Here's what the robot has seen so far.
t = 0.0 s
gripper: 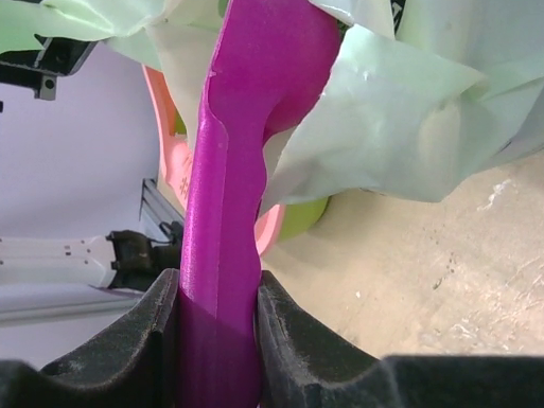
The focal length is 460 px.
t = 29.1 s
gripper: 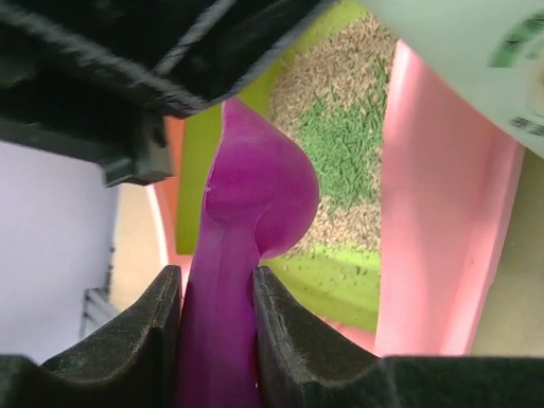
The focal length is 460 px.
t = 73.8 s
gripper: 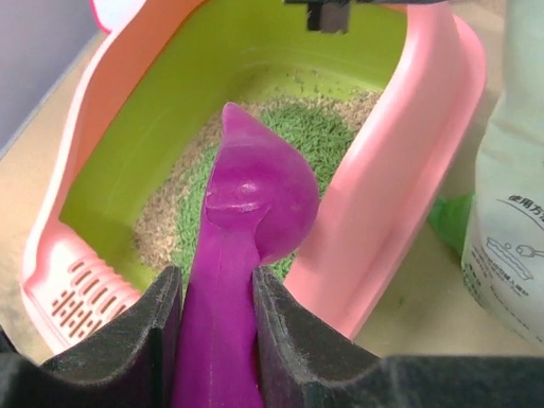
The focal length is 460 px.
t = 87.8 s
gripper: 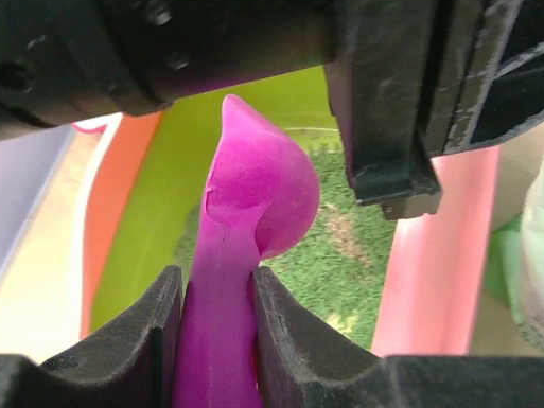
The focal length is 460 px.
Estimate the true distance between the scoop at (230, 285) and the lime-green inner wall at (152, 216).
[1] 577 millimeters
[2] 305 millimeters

[2] 305 millimeters

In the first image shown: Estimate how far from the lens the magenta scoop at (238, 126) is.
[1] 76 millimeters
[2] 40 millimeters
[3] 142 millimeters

[3] 142 millimeters

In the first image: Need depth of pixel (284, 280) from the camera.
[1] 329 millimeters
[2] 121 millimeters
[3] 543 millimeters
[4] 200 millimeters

[3] 543 millimeters

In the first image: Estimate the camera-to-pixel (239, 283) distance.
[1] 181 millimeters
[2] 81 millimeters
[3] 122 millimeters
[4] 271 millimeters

[3] 122 millimeters

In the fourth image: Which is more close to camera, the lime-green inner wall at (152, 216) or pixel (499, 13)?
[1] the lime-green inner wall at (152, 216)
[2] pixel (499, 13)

[2] pixel (499, 13)

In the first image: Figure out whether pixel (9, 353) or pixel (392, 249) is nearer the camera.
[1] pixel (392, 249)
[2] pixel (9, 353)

[1] pixel (392, 249)

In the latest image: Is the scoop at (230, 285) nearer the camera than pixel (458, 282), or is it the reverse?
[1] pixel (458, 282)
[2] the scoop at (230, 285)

[2] the scoop at (230, 285)

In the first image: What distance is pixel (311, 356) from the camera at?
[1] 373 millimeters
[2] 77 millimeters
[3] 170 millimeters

[2] 77 millimeters

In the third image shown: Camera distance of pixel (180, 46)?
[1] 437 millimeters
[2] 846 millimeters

[1] 437 millimeters

